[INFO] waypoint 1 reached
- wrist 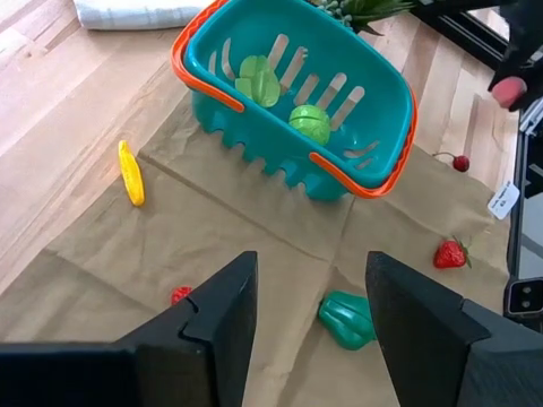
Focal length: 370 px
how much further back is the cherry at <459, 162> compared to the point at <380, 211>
7.2 cm

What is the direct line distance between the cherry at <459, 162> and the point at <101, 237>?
45.5 cm

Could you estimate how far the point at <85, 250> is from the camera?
30.9 cm

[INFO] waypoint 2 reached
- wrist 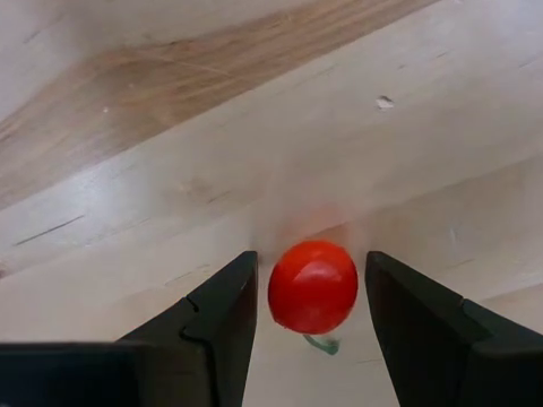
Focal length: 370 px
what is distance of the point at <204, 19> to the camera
7.8 cm

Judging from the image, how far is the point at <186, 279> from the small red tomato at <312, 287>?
4.2 cm

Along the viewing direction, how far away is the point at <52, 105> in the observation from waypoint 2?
9.0 cm

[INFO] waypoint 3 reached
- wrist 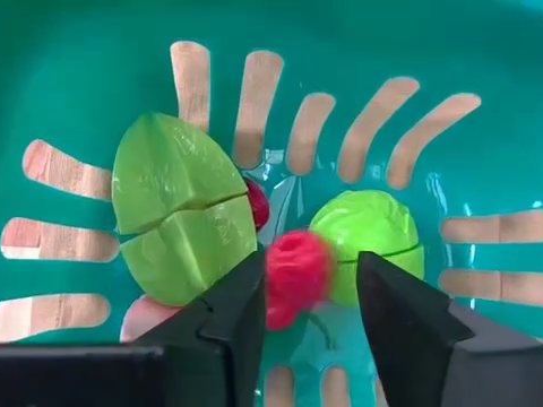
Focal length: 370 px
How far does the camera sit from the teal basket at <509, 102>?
13.2 cm

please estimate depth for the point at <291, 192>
17.7 cm

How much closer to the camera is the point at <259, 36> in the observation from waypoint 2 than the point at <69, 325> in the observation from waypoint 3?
7.0 cm

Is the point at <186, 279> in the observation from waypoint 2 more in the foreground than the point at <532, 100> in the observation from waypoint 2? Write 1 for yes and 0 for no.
0

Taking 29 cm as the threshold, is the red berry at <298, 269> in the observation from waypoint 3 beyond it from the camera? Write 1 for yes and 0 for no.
0

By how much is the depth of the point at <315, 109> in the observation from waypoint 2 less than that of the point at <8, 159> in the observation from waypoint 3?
2.7 cm

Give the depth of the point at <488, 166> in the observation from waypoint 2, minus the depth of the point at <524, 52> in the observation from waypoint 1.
-26.5 cm

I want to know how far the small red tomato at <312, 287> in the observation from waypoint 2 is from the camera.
9.4 cm

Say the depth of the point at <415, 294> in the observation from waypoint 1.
7.6 cm

